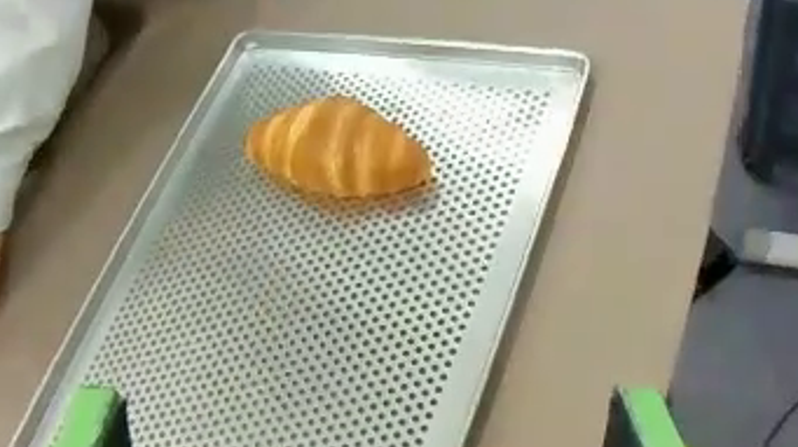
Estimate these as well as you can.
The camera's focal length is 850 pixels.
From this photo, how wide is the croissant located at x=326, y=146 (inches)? 2.7
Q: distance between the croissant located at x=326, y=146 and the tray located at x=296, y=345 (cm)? 13.1
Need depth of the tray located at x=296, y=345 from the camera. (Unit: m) 0.531
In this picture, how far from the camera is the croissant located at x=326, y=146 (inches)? 21.9
